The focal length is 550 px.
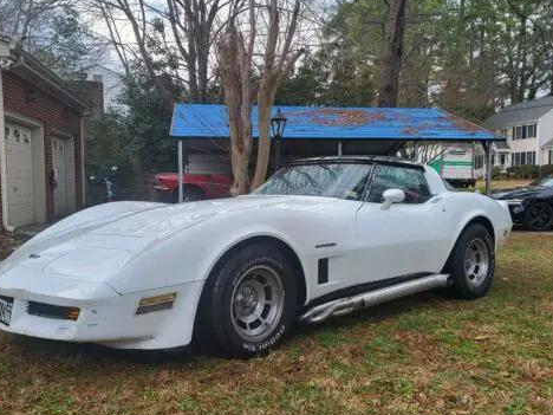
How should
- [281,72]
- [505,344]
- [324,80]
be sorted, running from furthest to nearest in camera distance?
[324,80] → [281,72] → [505,344]

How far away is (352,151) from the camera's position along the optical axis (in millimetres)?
17862

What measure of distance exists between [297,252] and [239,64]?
4.53m

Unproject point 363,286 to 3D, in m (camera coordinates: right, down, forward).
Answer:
(0.65, 0.59, 4.08)

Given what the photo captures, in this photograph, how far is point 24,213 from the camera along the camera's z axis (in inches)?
430

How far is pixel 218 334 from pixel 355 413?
0.92 m

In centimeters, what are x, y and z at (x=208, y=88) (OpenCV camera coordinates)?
(-248, -436, 2006)

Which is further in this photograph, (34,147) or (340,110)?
(340,110)

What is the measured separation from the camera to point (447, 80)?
27.1 m

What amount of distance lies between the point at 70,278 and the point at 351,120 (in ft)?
40.3

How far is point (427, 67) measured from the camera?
2580 cm

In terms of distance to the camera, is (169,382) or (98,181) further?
(98,181)

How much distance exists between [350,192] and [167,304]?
195 cm

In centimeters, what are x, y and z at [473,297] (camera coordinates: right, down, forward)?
(184, 84, 513)

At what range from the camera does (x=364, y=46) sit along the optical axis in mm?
22044

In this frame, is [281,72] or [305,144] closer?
[281,72]

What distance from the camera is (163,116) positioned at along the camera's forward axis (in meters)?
19.4

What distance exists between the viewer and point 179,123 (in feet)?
44.3

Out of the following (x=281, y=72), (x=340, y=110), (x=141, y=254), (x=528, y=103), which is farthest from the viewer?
(x=528, y=103)

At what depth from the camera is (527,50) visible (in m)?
48.2

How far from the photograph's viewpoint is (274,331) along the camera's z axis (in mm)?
3487

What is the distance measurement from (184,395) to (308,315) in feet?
3.56

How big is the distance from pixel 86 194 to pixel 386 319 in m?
15.0
